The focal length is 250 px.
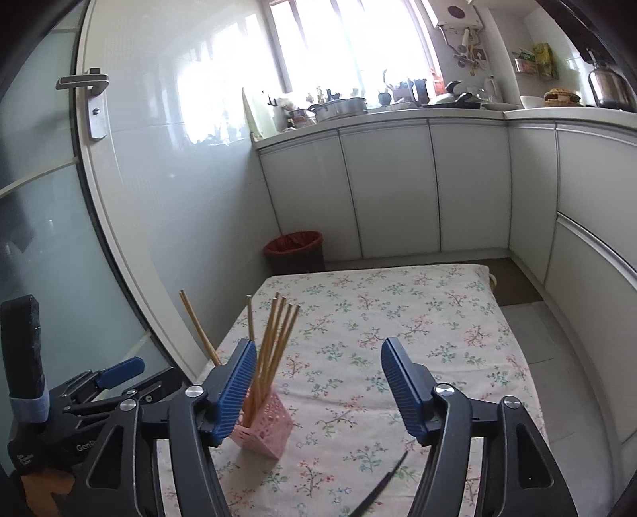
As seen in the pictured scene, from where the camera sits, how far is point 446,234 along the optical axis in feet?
3.466

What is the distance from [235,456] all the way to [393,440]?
229mm

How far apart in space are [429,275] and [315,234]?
0.628 m

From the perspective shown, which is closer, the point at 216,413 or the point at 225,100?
the point at 216,413

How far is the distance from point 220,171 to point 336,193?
53.0 centimetres

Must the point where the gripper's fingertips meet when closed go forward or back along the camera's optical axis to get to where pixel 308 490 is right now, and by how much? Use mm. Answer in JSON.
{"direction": "forward", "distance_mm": 94}

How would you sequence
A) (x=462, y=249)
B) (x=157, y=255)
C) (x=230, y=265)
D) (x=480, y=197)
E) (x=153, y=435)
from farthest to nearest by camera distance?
(x=462, y=249), (x=480, y=197), (x=230, y=265), (x=157, y=255), (x=153, y=435)

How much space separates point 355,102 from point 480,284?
936 millimetres

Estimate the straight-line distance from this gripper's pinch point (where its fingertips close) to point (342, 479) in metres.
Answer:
0.238

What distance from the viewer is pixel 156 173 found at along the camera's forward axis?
509 mm

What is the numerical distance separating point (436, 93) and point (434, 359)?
1598mm

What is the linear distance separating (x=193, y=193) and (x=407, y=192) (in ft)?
2.836

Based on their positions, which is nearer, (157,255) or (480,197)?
(157,255)

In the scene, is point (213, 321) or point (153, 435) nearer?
point (153, 435)

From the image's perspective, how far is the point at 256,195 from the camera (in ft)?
3.404

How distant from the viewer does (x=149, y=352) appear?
382 millimetres

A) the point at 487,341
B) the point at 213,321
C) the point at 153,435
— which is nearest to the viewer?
the point at 153,435

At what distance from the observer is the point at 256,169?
3.383ft

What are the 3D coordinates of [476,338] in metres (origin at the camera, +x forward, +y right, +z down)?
(0.366, 0.280, 0.106)

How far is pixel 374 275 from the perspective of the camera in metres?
0.616

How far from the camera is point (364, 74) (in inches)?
46.62

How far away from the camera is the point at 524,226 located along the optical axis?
0.797m

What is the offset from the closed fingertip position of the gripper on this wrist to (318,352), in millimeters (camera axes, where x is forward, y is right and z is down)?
(312, -4, 99)

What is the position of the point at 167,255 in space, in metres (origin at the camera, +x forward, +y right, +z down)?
(0.565, -0.408, -0.065)

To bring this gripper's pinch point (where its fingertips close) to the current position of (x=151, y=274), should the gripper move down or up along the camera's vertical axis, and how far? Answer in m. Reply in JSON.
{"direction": "up", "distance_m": 0.046}

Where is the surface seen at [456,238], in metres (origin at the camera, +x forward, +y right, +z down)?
(1.054, 0.668, -0.199)

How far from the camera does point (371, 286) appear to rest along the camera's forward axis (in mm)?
580
